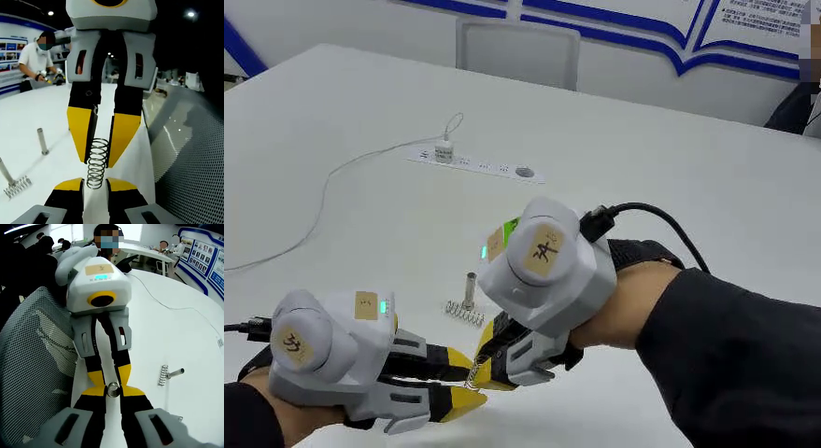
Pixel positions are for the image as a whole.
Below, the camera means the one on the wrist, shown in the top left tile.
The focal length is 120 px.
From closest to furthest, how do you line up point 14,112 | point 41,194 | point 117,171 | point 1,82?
1. point 41,194
2. point 117,171
3. point 14,112
4. point 1,82

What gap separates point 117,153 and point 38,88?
148.8 cm

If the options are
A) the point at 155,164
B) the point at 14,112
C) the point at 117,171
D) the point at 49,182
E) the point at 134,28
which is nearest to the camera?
the point at 134,28

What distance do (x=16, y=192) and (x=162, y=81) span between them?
4906mm

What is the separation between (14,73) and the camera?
175.6 cm

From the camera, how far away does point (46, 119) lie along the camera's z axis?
1.226ft

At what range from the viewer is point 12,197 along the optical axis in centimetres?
9.1

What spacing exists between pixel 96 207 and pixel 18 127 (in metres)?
0.354

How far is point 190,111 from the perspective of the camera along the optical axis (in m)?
0.225

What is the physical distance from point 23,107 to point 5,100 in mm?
435

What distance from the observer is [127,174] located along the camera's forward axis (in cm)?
18.4

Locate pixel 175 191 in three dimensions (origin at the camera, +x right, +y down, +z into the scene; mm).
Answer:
(110, 122, 138)

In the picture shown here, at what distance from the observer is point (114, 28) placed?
0.091 metres

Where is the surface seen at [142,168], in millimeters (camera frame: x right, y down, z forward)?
(62, 104, 201)

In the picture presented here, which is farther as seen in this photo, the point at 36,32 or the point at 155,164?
the point at 36,32

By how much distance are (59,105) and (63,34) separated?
242.8 cm

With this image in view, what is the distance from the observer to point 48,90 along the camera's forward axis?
1062 mm

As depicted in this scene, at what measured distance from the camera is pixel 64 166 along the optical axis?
0.184m

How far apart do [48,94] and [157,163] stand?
2.988 feet

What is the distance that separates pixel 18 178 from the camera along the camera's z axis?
5.12 inches

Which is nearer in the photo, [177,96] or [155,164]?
[155,164]

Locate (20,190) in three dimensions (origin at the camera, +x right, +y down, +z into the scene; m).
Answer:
(-0.139, 0.122, 0.110)

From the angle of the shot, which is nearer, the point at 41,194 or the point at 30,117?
the point at 41,194
